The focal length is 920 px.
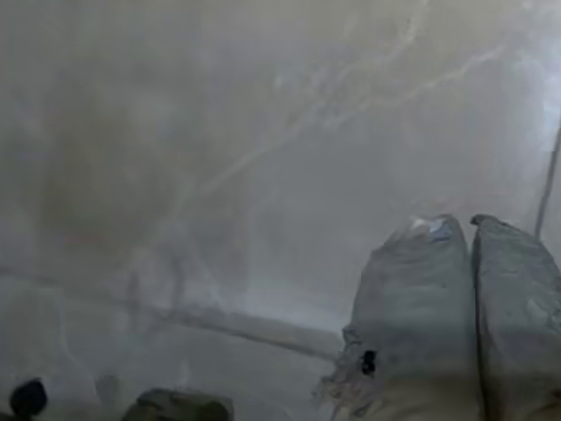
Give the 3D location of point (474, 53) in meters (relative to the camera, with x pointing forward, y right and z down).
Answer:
(0.699, 0.147, -0.117)

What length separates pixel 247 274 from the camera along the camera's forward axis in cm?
76.3

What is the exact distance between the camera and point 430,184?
2.331 ft

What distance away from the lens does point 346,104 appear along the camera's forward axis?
2.407 ft

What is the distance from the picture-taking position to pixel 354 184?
732mm

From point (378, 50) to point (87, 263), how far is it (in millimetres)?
306

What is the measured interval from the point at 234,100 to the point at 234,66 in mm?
27

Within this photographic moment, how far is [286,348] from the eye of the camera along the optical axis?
75.3cm

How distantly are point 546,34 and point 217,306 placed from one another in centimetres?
33.7

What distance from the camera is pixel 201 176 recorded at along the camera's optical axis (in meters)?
0.78

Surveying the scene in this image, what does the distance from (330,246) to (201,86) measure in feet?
0.55

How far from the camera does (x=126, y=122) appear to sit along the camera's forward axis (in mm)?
799

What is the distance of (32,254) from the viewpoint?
0.83 meters

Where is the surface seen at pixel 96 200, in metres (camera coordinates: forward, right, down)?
(0.809, -0.152, -0.006)

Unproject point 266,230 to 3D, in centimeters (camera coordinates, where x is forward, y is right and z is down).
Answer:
(75.8, -0.9, 1.7)

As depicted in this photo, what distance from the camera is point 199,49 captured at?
775 millimetres
